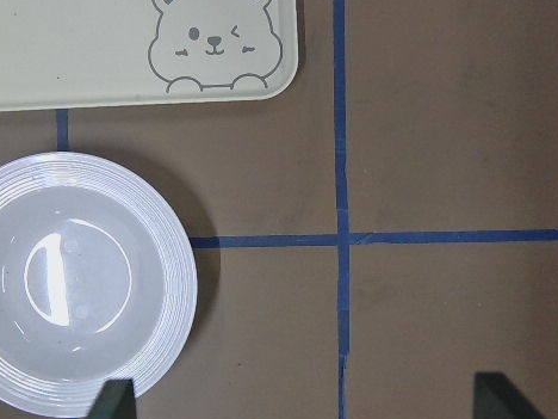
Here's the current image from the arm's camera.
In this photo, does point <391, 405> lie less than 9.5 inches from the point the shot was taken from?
No

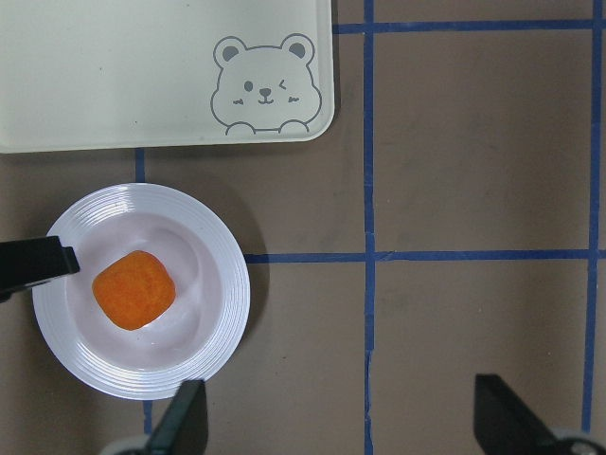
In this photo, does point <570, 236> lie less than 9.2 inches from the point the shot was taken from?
No

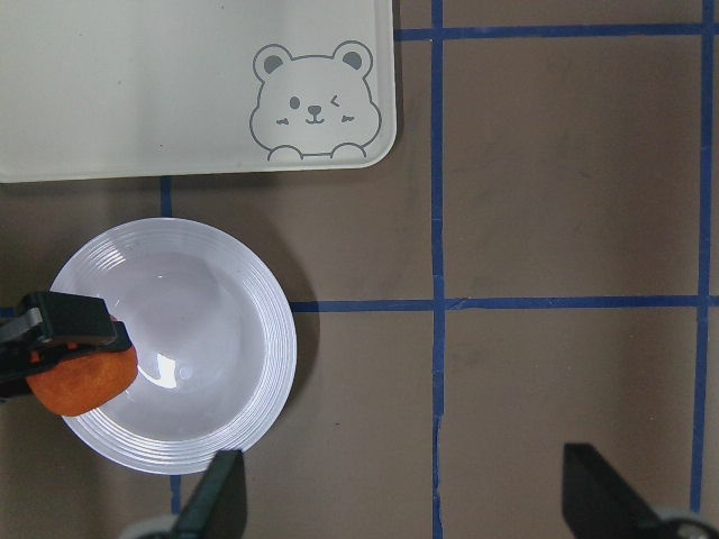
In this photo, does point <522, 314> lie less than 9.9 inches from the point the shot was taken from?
No

